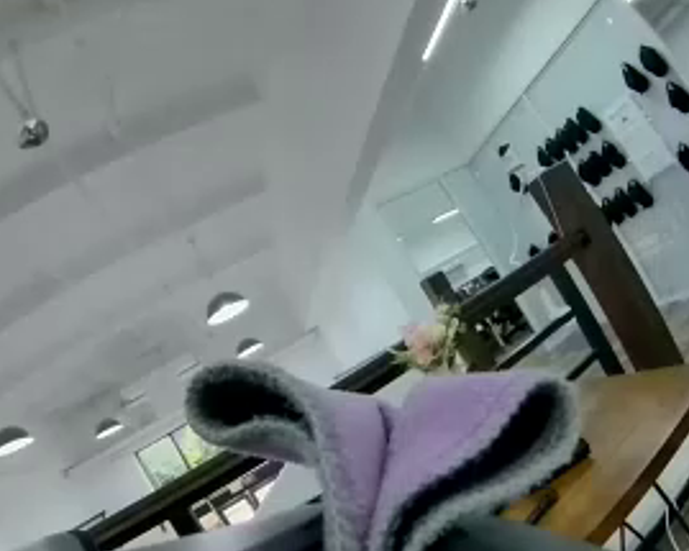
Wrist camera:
Prompt: Determine whether the point at column 621, row 465 is located at a distance greater than 20 cm from the camera. True or false?
Response: True.

Prompt: How far is the point at column 677, row 470 from me, looking through this camera? (in cm)
Response: About 124 cm.

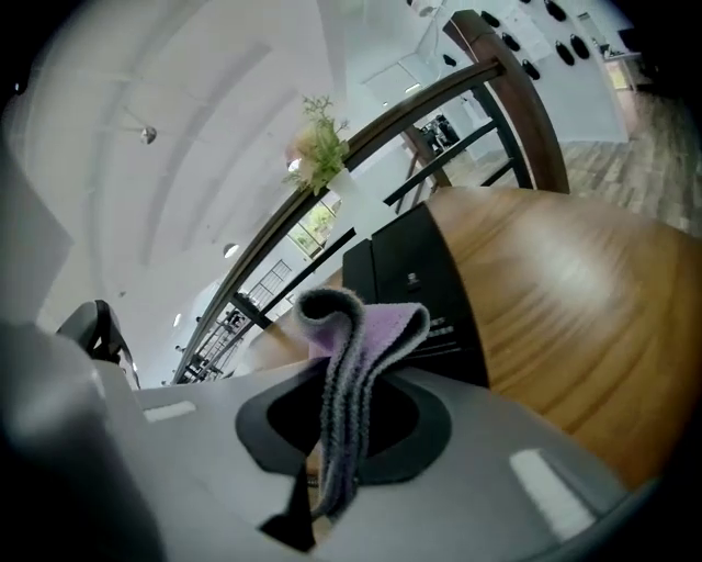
Prompt: Determine whether the point at column 275, row 330 is located at a distance greater than 40 cm from the camera. True or false?
Response: True.

Prompt: How far is the cloth located at column 350, row 361 from me, looking through this camera? (in cm)
Response: About 8 cm.

